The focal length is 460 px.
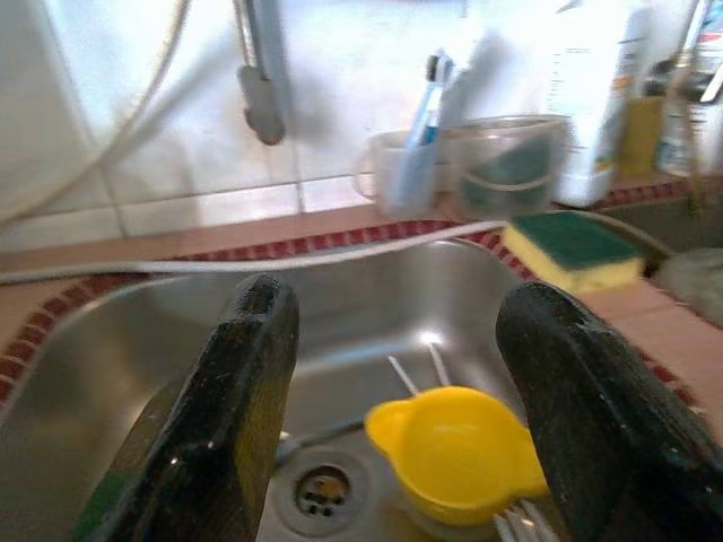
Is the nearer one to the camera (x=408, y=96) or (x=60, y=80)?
(x=60, y=80)

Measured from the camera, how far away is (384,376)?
1.618ft

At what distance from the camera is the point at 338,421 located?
0.449m

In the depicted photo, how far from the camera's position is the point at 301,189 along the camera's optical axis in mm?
501

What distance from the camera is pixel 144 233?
18.87 inches

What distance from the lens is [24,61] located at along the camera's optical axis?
388 mm

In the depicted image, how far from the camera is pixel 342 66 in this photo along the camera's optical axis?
0.454 metres

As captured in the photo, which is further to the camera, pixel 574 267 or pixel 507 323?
pixel 574 267

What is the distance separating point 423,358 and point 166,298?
27.4cm

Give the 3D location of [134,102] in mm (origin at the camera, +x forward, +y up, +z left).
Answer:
(397, 148, 201)

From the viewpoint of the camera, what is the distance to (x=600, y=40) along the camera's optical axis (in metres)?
0.417

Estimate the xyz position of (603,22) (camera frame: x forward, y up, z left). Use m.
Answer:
(0.411, 0.227, -0.220)

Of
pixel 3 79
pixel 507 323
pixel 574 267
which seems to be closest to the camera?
pixel 507 323

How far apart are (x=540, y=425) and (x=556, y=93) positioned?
45.9cm

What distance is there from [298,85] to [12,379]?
0.345m

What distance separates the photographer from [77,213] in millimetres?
454

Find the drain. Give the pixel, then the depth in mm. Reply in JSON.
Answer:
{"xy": [323, 489], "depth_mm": 400}

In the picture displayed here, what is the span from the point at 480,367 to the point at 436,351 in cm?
5.4
